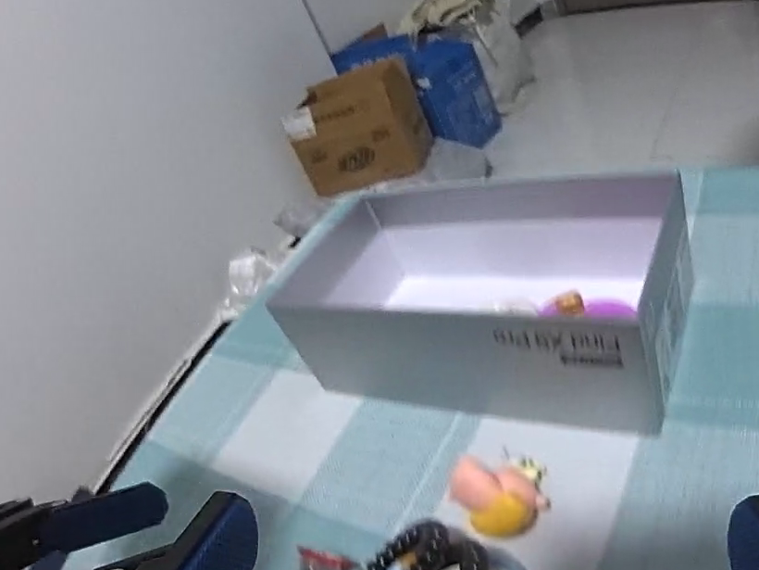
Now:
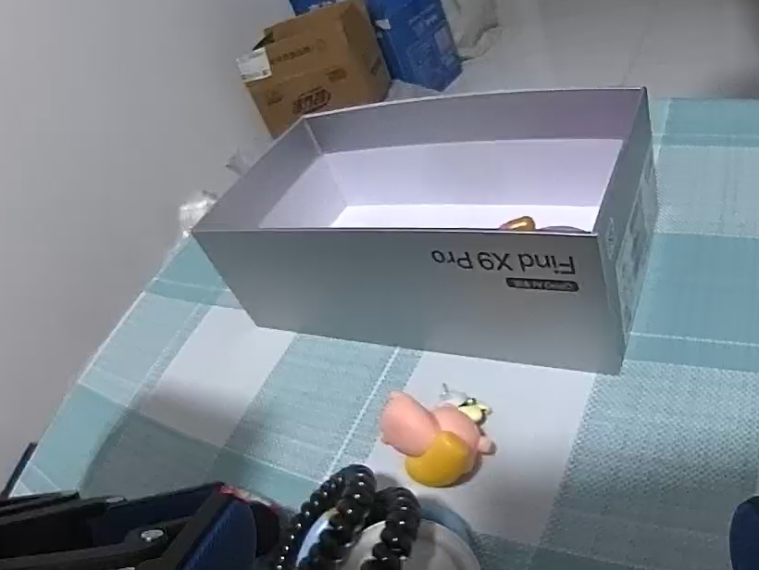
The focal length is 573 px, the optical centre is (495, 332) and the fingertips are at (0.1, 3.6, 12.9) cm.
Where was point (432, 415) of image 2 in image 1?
[495, 475]
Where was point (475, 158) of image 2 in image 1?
[525, 238]
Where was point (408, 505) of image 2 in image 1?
[478, 553]
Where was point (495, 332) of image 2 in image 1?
[549, 399]
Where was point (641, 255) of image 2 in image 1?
[678, 326]
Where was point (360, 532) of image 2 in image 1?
out of view
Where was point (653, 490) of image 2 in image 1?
[689, 539]
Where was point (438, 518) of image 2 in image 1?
[503, 565]
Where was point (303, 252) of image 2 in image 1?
[370, 327]
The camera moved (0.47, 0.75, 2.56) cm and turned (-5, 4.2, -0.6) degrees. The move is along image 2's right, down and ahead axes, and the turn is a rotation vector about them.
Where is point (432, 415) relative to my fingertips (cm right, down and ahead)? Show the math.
Match in image 1: (495, 475)
Lens distortion: small
With the camera's turn undone = (495, 475) rotated by (5, -4.2, 0.6) degrees = (452, 423)
Disparity in x = 452 - 432 = 20 px
Pixels from centre = 452 - 495 = -43 px
Depth = (focal length * move right - pixels from centre * move ahead) / disparity = (573 * 0.47 - (-43) * 2.56) / 20 = (269.31 - (-110.08)) / 20 = 379.39 / 20 = 19.0 cm
Right of the camera = (x - centre x) * depth / focal length = (432 - 495) * 19.0 / 573 = -2.1 cm
Down from the camera = (y - centre y) * depth / focal length = (415 - 332) * 19.0 / 573 = 2.8 cm
From the fingertips = (right, down, depth) - fingertips = (-2.1, 2.8, 19.0) - (0.1, 3.6, 12.9) = (-2.2, -0.8, 6.1) cm
Between the fingers? no
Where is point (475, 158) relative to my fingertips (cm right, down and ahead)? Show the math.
Match in image 1: (525, 238)
Lens distortion: too large to triangulate
Depth: about 26.5 cm
Right of the camera: about -1.0 cm
Down from the camera: about -8.3 cm
From the fingertips = (right, down, depth) - fingertips = (-1.0, -8.3, 26.5) - (0.1, 3.6, 12.9) = (-1.1, -11.9, 13.6) cm
Between the fingers? no
